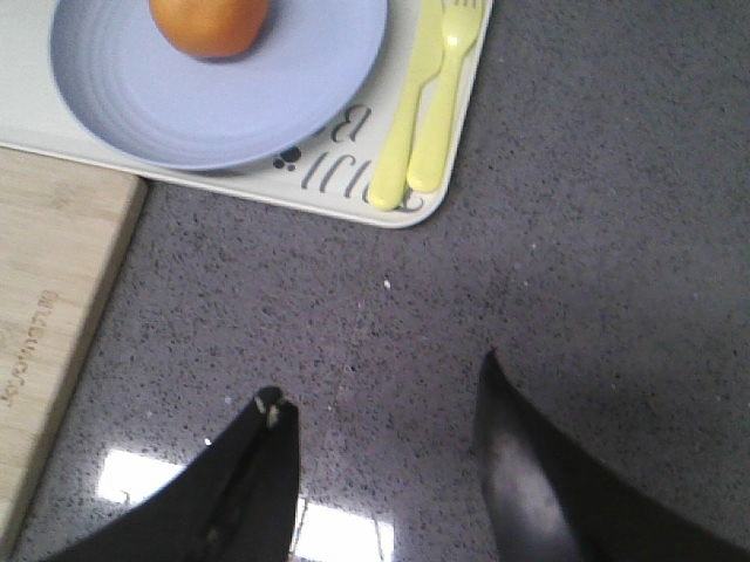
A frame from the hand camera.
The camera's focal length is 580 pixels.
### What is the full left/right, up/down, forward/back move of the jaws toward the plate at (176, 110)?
Left: 13.8 centimetres; up: 3.2 centimetres; forward: 30.9 centimetres.

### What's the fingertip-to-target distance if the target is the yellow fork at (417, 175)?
26.4 centimetres.

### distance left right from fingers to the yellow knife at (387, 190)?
Right: 0.5 centimetres.

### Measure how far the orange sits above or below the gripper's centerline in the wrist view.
Up: 8.3 centimetres.

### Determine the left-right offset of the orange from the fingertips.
Left: 10.7 centimetres.

